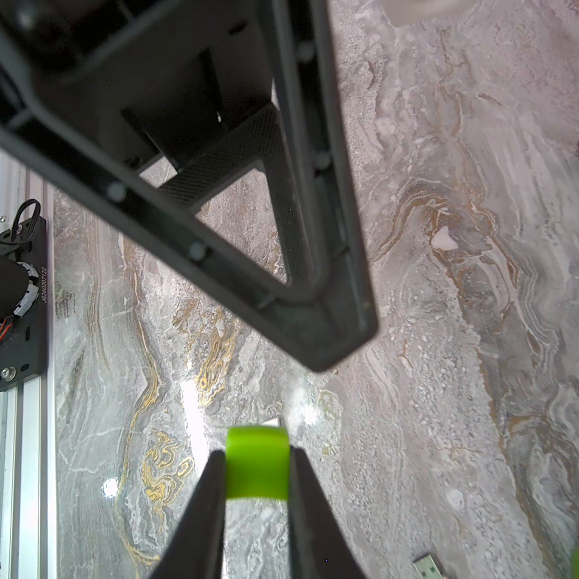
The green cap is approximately 17 mm in width.
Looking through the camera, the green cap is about 89 mm away.
